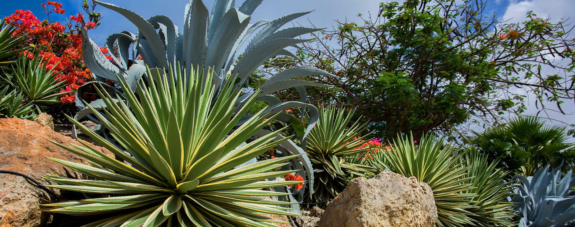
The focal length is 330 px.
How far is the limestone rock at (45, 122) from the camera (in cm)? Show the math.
Opposite edges: (34, 119), (53, 128)
Real size ≈ 16.3 cm
Size in the image = √((53 − 34)² + (128 − 119)²) = 21 px
Distance from the camera = focal length × real size ÷ size in the image = 330 × 16.3 ÷ 21 = 256.1 cm
